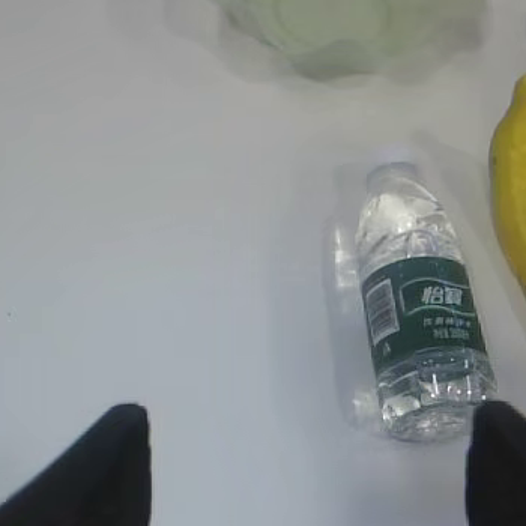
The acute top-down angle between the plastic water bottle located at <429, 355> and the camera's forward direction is 7 degrees.
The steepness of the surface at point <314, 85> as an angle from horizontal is 0 degrees.
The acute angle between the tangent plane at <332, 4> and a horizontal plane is 2 degrees.
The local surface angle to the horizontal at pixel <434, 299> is 0 degrees.
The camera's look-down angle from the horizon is 58 degrees.
